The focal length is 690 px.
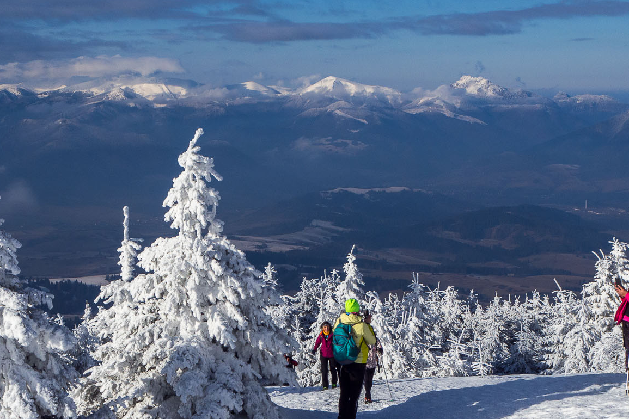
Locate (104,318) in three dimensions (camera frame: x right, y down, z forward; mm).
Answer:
(-4278, 2223, 13915)

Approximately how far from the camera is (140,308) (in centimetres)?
1303

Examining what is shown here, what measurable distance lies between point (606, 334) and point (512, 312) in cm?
2352

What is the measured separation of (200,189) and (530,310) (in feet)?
147

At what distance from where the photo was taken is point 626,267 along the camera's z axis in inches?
1126

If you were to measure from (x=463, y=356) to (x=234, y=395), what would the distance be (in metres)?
24.5

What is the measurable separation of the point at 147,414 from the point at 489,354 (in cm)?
3125

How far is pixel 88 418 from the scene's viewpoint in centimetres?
1050

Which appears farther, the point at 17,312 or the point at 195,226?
the point at 195,226

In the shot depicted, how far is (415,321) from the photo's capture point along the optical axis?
3290cm

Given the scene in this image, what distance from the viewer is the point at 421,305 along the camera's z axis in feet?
131

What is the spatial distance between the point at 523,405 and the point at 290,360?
5002 millimetres

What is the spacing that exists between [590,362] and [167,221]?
71.1 ft

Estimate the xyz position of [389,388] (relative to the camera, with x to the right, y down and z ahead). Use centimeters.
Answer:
(196, 474, 1819)

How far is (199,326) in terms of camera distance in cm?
1268

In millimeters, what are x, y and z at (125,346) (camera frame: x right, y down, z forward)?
(-3460, 2523, 12481)

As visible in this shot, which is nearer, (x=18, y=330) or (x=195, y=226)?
(x=18, y=330)

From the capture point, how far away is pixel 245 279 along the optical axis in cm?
1293

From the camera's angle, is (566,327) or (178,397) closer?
(178,397)

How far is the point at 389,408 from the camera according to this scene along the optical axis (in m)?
15.4

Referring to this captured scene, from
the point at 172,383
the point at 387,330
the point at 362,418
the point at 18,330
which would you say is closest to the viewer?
the point at 18,330

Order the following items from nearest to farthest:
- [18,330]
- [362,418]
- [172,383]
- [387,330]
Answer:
[18,330] < [172,383] < [362,418] < [387,330]

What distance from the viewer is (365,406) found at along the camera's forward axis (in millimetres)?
15799
